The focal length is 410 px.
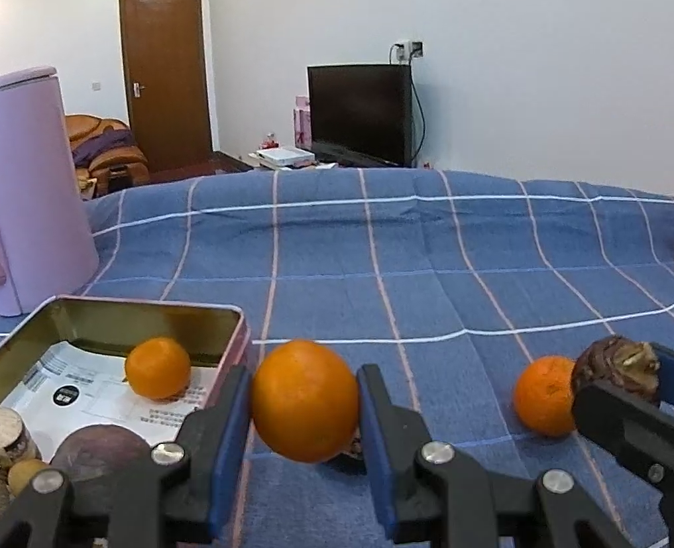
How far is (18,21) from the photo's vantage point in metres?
2.390

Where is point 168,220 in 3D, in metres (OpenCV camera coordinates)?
(-0.173, -0.055, 0.390)

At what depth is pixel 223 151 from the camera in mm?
4048

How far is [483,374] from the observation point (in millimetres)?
232

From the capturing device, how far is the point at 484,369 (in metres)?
0.237

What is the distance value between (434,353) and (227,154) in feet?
13.522

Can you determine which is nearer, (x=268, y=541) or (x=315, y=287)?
(x=268, y=541)

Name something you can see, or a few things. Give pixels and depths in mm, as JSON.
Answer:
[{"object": "open metal tin", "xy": [156, 309], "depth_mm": 223}, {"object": "tall pink kettle", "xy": [8, 191], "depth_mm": 246}, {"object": "dark purple fruit", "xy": [102, 447], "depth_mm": 127}]

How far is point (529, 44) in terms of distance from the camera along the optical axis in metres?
1.084

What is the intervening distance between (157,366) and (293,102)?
2630 mm

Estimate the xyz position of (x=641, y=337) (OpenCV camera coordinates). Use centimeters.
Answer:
(24.4, 5.0, 25.3)

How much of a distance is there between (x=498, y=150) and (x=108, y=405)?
1.462m

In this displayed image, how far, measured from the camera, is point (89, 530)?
58 mm

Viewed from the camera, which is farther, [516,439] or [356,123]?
[356,123]

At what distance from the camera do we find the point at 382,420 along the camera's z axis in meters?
0.091

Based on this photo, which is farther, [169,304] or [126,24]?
[126,24]

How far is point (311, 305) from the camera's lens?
303mm

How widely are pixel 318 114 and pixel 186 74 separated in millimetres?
2510
